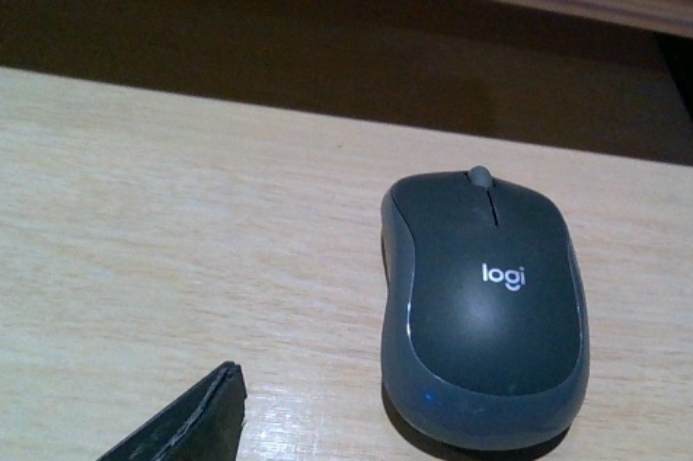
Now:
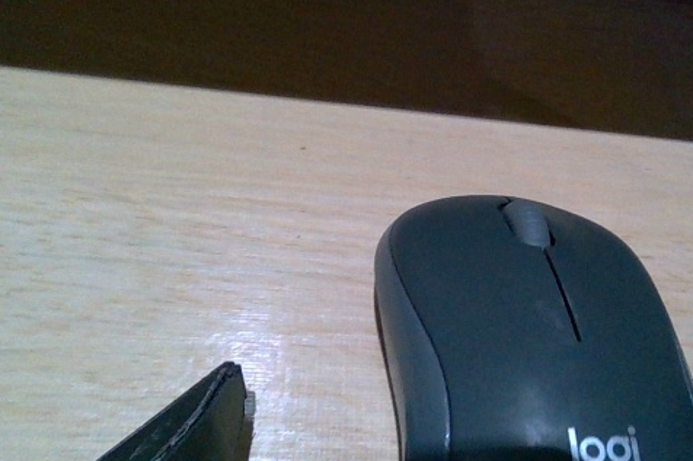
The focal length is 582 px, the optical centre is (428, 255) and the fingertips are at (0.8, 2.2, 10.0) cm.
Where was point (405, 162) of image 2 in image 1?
[409, 158]
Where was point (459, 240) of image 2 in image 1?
[432, 184]
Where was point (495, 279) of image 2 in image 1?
[451, 202]
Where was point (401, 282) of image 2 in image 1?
[395, 206]
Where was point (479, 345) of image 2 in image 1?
[435, 231]
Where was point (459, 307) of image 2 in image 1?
[426, 214]
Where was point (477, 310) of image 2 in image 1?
[437, 216]
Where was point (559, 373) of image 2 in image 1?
[482, 239]
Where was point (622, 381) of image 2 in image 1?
[520, 251]
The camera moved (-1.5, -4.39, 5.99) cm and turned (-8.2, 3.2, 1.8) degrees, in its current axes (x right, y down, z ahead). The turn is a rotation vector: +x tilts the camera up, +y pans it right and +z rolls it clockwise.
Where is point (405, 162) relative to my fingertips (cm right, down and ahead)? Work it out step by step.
In image 1: (409, 158)
Lens distortion: small
Corrected for the turn = (409, 158) rotated by (8.2, -3.2, -1.8) degrees = (371, 70)
Parallax in y = 70 − 162 = -92 px
Pixels from centre = 70 − 255 = -185 px
Depth = (focal length × move down − pixels from centre × move ahead) ÷ parallax = (582 × (-4.39) − (-185) × 5.99) ÷ (-92) = (-2554.98 − (-1108.15)) ÷ (-92) = -1446.83 ÷ (-92) = 15.7 cm
Right of the camera = (x − centre x) × depth ÷ focal length = (405 − 428) × 15.7 ÷ 582 = -0.6 cm
Down from the camera = (y − centre y) × depth ÷ focal length = (162 − 255) × 15.7 ÷ 582 = -2.5 cm
From the fingertips = (right, down, depth) − fingertips = (-0.6, -2.5, 15.7) − (0.8, 2.2, 10.0) = (-1.4, -4.7, 5.7) cm
Between the fingers? no
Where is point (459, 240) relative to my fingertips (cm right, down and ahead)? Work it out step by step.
In image 1: (432, 184)
Lens distortion: small
Corrected for the turn = (432, 184) rotated by (8.2, -3.2, -1.8) degrees = (395, 98)
Parallax in y = 98 − 240 = -142 px
Pixels from centre = 98 − 255 = -157 px
Depth = (focal length × move down − pixels from centre × move ahead) ÷ parallax = (582 × (-4.39) − (-157) × 5.99) ÷ (-142) = (-2554.98 − (-940.43)) ÷ (-142) = -1614.55 ÷ (-142) = 11.4 cm
Right of the camera = (x − centre x) × depth ÷ focal length = (459 − 428) × 11.4 ÷ 582 = 0.6 cm
Down from the camera = (y − centre y) × depth ÷ focal length = (240 − 255) × 11.4 ÷ 582 = -0.3 cm
From the fingertips = (right, down, depth) − fingertips = (0.6, -0.3, 11.4) − (0.8, 2.2, 10.0) = (-0.2, -2.5, 1.4) cm
Between the fingers? no
